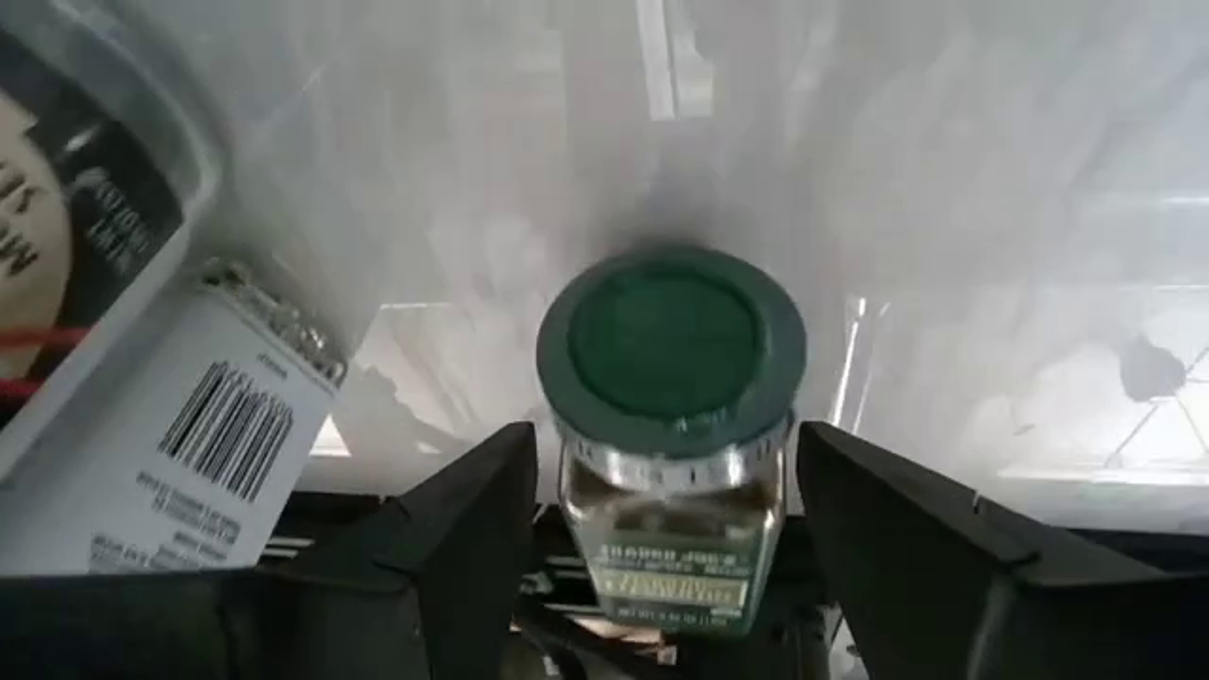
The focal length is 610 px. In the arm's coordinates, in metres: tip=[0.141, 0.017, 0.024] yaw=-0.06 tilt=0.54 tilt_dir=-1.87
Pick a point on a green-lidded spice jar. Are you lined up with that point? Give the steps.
Green-lidded spice jar: pixel (675, 425)
Going straight down, the gripper lands at: (675, 444)
Gap right in the picture ≈ 0.000 m
Gap up in the picture ≈ 0.019 m
Picture right, in the arm's axes = (cos(yaw), sin(yaw)) = (cos(-0.06), sin(-0.06)) = (0.998, -0.060)
Picture up, in the arm's axes = (-sin(yaw), cos(yaw)) = (0.060, 0.998)
Move = gap right · picture right + gap up · picture up = 0.000 · (0.998, -0.060) + 0.019 · (0.060, 0.998) = (0.001, 0.019) m
New position = tip + move = (0.141, 0.017) + (0.001, 0.019) = (0.142, 0.036) m
Distance to move = √(0.001² + 0.019²) = 0.019 m
Lined up (within 0.02 m)? 0.019 < 0.02, so yes
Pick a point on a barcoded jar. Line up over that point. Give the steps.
Barcoded jar: pixel (180, 435)
Going straight down, the gripper lands at: (675, 444)
Gap right in the picture ≈ -0.096 m
Gap up in the picture ≈ -0.008 m
Picture right, in the arm's axes = (cos(yaw), sin(yaw)) = (cos(-0.06), sin(-0.06)) = (0.998, -0.060)
Picture up, in the arm's axes = (-sin(yaw), cos(yaw)) = (0.060, 0.998)
Move = gap right · picture right + gap up · picture up = -0.096 · (0.998, -0.060) + (-0.008) · (0.060, 0.998) = (-0.096, -0.002) m
New position = tip + move = (0.141, 0.017) + (-0.096, -0.002) = (0.045, 0.015) m
Distance to move = √((-0.096)² + (-0.002)²) = 0.096 m
Already lined up (within 0.02 m)? 0.096 ≥ 0.02, so no
